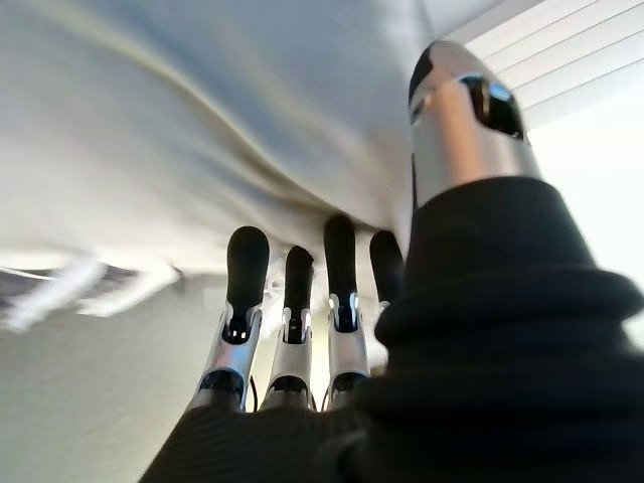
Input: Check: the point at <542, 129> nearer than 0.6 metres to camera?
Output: No.
